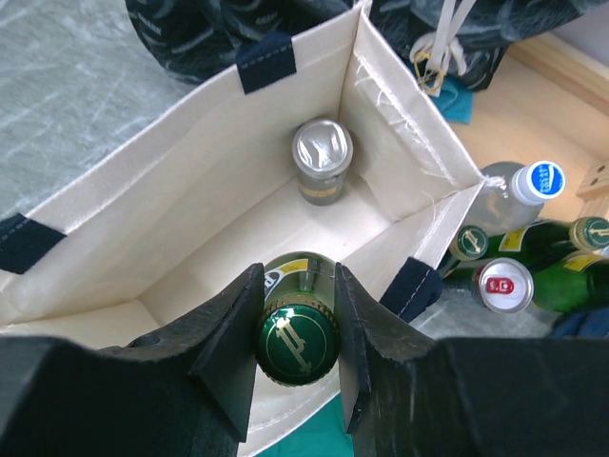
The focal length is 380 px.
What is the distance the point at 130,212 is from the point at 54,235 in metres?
0.049

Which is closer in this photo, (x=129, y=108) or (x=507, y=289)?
(x=507, y=289)

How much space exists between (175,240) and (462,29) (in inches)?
14.08

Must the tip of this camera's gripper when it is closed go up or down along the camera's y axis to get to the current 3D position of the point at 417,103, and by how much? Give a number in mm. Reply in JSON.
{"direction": "up", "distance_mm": 95}

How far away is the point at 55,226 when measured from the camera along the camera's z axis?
0.747 ft

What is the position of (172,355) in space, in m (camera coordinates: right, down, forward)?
(-0.023, 0.021, 0.061)

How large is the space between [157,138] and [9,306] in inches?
5.96

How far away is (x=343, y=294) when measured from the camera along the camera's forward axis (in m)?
0.115

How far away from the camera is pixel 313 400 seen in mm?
217

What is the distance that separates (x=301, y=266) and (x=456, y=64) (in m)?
0.305

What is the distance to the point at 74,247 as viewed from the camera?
0.248 m

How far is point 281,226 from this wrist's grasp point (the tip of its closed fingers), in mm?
324

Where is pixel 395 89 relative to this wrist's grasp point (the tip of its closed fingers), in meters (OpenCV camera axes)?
(0.060, -0.108, 0.095)

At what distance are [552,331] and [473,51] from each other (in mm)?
345

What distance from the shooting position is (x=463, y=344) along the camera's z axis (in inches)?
1.31

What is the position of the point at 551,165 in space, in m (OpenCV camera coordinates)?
(0.181, -0.046, 0.279)

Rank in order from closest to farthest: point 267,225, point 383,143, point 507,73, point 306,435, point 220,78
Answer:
point 220,78, point 383,143, point 306,435, point 267,225, point 507,73

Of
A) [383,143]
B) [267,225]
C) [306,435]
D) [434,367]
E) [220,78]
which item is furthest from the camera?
[267,225]

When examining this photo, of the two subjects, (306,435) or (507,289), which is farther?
(306,435)

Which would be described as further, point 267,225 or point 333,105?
point 267,225

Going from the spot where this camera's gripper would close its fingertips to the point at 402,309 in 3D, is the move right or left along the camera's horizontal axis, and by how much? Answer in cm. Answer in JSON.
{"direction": "right", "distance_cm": 5.6}

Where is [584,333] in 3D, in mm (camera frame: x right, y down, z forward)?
(321, 126, 434)

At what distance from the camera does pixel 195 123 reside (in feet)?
0.793

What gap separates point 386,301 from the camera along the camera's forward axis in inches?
8.71

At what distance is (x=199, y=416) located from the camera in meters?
0.071

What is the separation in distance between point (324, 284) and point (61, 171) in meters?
0.461

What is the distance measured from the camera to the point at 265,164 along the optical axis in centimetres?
39.1
